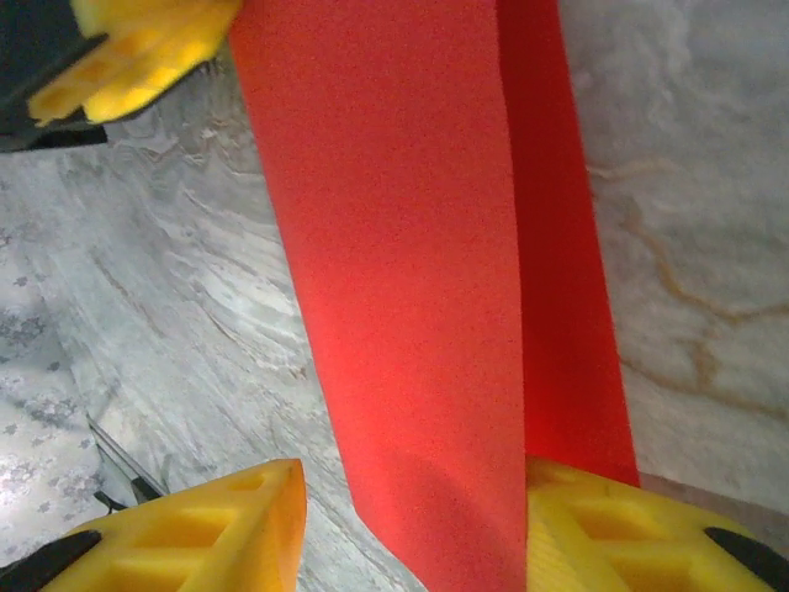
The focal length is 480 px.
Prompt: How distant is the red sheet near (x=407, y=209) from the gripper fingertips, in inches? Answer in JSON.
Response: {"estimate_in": 2.2}

